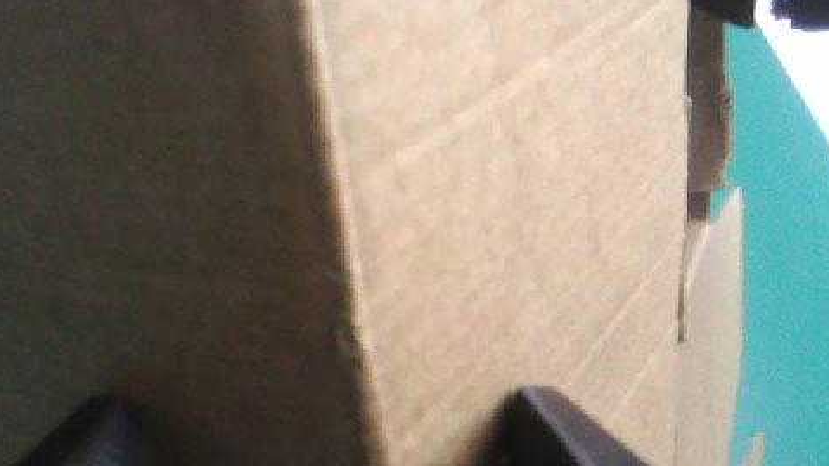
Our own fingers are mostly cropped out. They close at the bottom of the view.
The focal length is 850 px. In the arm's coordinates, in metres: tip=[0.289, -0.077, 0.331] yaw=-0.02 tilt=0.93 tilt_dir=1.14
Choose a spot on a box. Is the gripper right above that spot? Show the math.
Box: pixel (495, 116)
Going straight down, the gripper lands at: (326, 454)
Offset right in the picture: about 0.003 m
Offset up in the picture: about 0.034 m
Picture right, in the arm's axes = (cos(yaw), sin(yaw)) = (cos(-0.02), sin(-0.02)) = (1.000, -0.020)
Picture up, in the arm's axes = (-sin(yaw), cos(yaw)) = (0.020, 1.000)
Move = offset right * picture right + offset up * picture up = 0.003 * (1.000, -0.020) + 0.034 * (0.020, 1.000) = (0.004, 0.034) m
New position = tip + move = (0.289, -0.077) + (0.004, 0.034) = (0.293, -0.043) m
Length of the move = sqrt(0.004^2 + 0.034^2) = 0.034 m
Lined up (within 0.02 m)? 0.034 >= 0.02, so no
